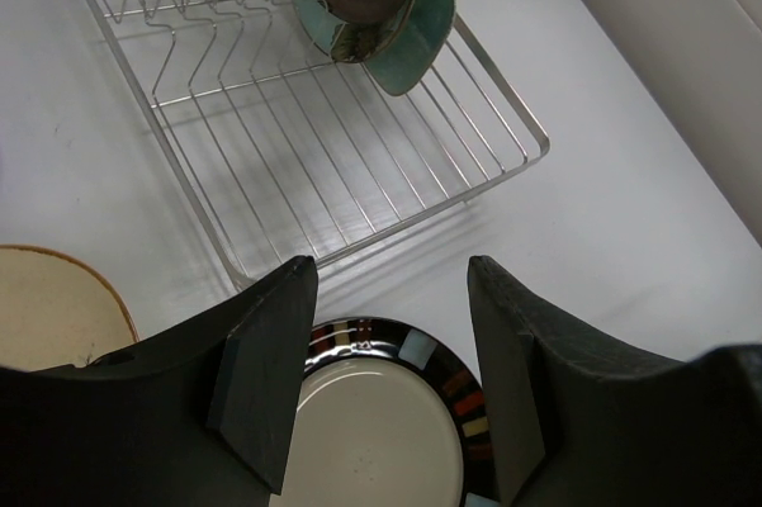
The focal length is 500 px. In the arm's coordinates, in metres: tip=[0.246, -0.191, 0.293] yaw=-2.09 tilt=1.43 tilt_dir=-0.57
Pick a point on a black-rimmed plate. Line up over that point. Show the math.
Black-rimmed plate: pixel (389, 431)
Where the gripper would land: (276, 408)
Offset right in the image ≈ 0.090 m
Offset up in the image ≈ -0.014 m
Image right, in the arm's axes = (cos(yaw), sin(yaw)) = (cos(-2.09), sin(-2.09)) = (-0.496, -0.868)
Image up, in the arm's axes = (-sin(yaw), cos(yaw)) = (0.868, -0.496)
Move = offset right · image right + offset up · image up = 0.090 · (-0.496, -0.868) + (-0.014) · (0.868, -0.496) = (-0.057, -0.071) m
New position = tip + move = (0.246, -0.191) + (-0.057, -0.071) = (0.189, -0.262) m
Distance to move = √((-0.057)² + (-0.071)²) = 0.091 m
Lined up to begin with (within 0.02 m)? 0.091 ≥ 0.02, so no
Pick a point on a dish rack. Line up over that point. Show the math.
Dish rack: pixel (294, 157)
Where the gripper would land: (276, 408)
Offset right in the image ≈ -0.012 m (measured parallel to the ground, though from here the point appears right of the landing spot)
Offset up in the image ≈ 0.227 m
Image right, in the arm's axes = (cos(yaw), sin(yaw)) = (cos(-2.09), sin(-2.09)) = (-0.496, -0.868)
Image up, in the arm's axes = (-sin(yaw), cos(yaw)) = (0.868, -0.496)
Move = offset right · image right + offset up · image up = -0.012 · (-0.496, -0.868) + 0.227 · (0.868, -0.496) = (0.203, -0.102) m
New position = tip + move = (0.246, -0.191) + (0.203, -0.102) = (0.449, -0.293) m
Distance to move = √(0.203² + (-0.102)²) = 0.227 m
Lined up to begin with (within 0.02 m)? 0.227 ≥ 0.02, so no
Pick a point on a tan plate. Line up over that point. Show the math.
Tan plate: pixel (64, 316)
Where the gripper would land: (276, 408)
Offset right in the image ≈ -0.156 m
Offset up in the image ≈ 0.051 m
Image right, in the arm's axes = (cos(yaw), sin(yaw)) = (cos(-2.09), sin(-2.09)) = (-0.496, -0.868)
Image up, in the arm's axes = (-sin(yaw), cos(yaw)) = (0.868, -0.496)
Move = offset right · image right + offset up · image up = -0.156 · (-0.496, -0.868) + 0.051 · (0.868, -0.496) = (0.122, 0.110) m
New position = tip + move = (0.246, -0.191) + (0.122, 0.110) = (0.368, -0.081) m
Distance to move = √(0.122² + 0.110²) = 0.164 m
Lined up to begin with (within 0.02 m)? 0.164 ≥ 0.02, so no
